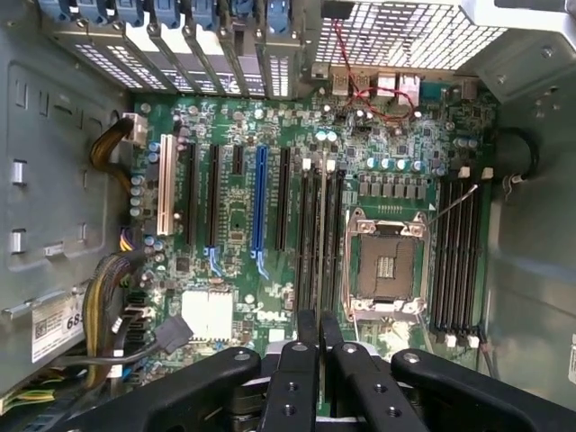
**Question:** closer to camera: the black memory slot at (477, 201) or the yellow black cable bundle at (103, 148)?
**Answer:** the yellow black cable bundle

